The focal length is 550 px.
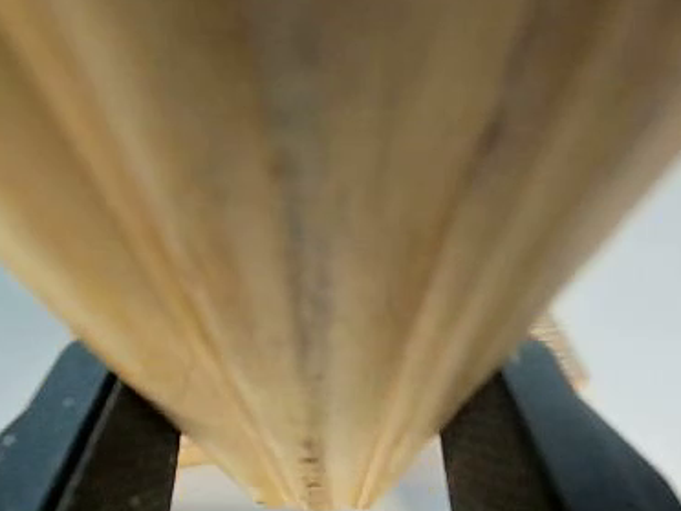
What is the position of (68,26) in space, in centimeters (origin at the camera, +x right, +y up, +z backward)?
(-2.1, 1.7, -4.3)

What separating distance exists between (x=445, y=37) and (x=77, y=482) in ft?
0.183

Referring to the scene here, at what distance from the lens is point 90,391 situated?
0.065 meters

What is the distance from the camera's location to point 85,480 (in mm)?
58

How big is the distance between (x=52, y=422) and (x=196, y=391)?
0.053 feet

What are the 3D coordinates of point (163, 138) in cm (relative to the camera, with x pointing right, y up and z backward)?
(-1.5, 1.0, -4.8)

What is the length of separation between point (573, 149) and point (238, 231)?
0.103ft

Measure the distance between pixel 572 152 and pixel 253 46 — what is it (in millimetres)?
29

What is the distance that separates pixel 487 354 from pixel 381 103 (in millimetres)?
36

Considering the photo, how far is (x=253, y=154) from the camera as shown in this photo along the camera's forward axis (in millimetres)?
48

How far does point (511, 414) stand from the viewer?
6.5cm

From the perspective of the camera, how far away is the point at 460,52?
4.4 centimetres

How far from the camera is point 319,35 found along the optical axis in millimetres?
42

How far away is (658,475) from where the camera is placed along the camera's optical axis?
0.061 m

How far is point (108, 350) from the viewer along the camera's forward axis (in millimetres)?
64

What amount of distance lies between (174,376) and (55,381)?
0.048ft

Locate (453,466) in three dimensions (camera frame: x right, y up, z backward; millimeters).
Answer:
(17, -31, -80)

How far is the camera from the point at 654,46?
0.150 feet
